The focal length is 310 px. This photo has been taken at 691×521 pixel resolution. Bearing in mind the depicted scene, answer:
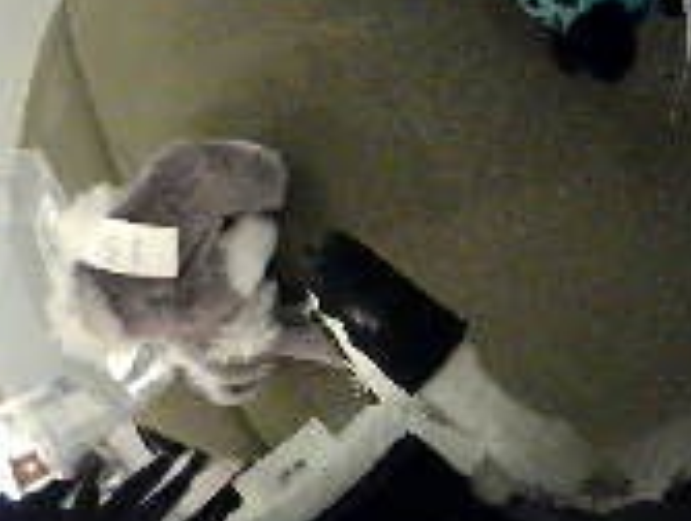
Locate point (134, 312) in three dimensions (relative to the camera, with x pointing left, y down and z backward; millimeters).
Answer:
(85, 26, -113)

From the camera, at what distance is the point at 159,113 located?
0.674 feet

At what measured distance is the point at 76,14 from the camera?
0.662 feet

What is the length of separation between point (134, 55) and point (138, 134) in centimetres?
7.6

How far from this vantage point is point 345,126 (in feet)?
0.491

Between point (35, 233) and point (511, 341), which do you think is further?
point (35, 233)

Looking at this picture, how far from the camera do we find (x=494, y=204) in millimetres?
144

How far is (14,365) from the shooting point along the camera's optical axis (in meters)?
0.189

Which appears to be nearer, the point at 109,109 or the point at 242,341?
the point at 242,341

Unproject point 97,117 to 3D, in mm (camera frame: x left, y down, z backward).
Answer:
(272, -147, -248)

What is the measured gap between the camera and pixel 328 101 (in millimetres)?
147

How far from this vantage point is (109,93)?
0.738 feet

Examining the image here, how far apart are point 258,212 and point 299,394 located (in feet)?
0.572

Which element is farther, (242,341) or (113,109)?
(113,109)

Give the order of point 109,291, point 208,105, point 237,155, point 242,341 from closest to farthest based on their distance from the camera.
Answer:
point 109,291 < point 237,155 < point 242,341 < point 208,105

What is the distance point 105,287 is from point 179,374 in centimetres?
30.4

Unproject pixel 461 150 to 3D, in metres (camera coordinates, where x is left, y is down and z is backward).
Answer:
(-0.055, -0.047, -0.138)

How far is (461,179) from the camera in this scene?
5.68 inches

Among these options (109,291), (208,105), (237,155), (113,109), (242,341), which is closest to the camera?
(109,291)

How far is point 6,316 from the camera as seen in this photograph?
0.199m

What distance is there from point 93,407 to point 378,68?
374mm

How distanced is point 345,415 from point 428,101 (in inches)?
9.16

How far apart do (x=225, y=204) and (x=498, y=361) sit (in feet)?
0.566
